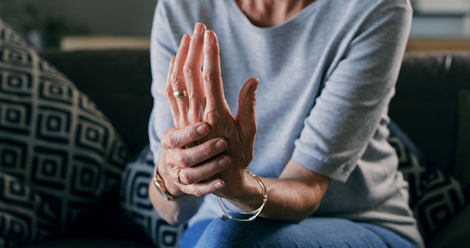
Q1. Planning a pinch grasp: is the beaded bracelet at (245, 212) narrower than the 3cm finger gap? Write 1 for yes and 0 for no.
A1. 0

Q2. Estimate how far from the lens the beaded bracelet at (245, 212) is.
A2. About 64cm.

